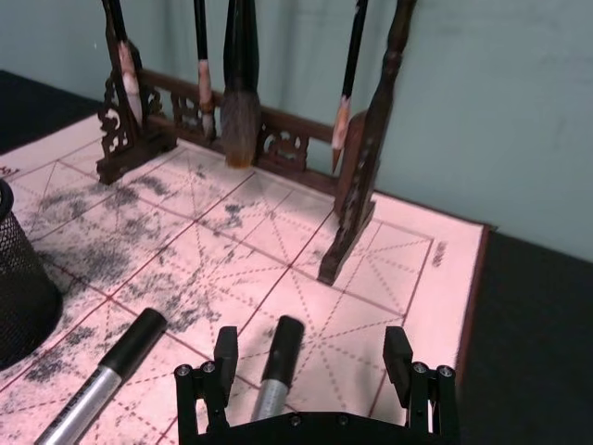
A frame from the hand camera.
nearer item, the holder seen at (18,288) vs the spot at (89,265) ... holder seen at (18,288)
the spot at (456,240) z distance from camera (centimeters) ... 34.4
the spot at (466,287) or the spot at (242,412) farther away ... spot at (466,287)
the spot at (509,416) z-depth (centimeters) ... 22.6
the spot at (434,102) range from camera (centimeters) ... 33.7
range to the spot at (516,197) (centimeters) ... 34.9
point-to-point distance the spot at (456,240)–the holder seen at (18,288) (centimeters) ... 34.4
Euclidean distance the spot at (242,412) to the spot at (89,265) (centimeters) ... 17.5
